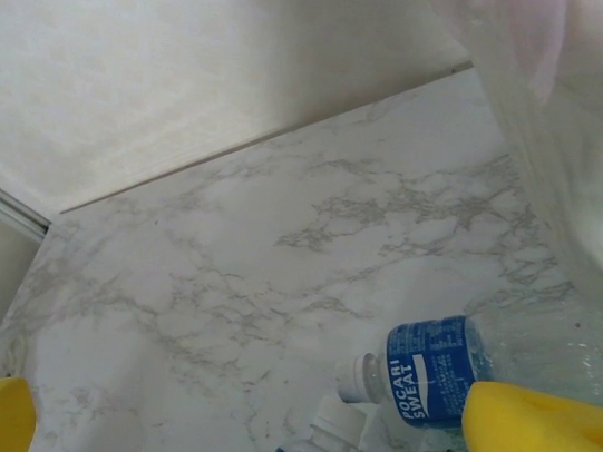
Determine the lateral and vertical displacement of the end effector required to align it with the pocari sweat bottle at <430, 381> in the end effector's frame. right 10.0 centimetres and down 10.3 centimetres
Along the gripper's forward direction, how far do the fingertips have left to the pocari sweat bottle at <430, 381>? 11.6 centimetres
